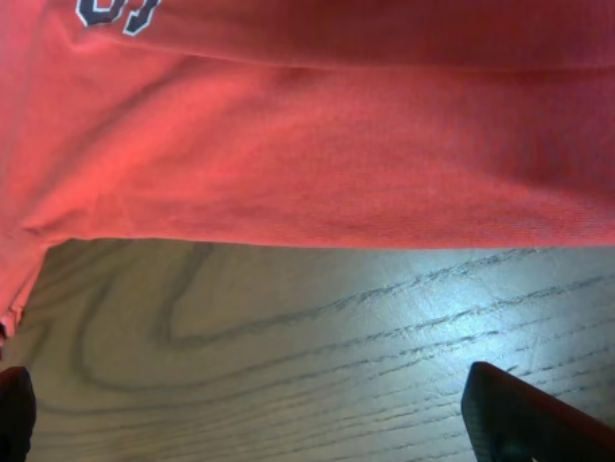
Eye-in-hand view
1. How far do I need to slide sideways to line up with the cloth at (354, 123)? Answer in a sentence.
Lining my fingers up with the cloth at (354, 123) takes a sideways move of 4 cm to the right.
2. how far in front of the tool tip is the cloth at (354, 123), along the approach
Answer in a sentence.
Moving straight along its axis, the tool tip reaches the level of the cloth at (354, 123) after 9 cm.
3. Tell me whether the hand should shift up or down, as the wrist camera sees it, to point at the cloth at (354, 123). Answer in a sentence.
In the wrist camera frame, the gripper points at the cloth at (354, 123) by going up.
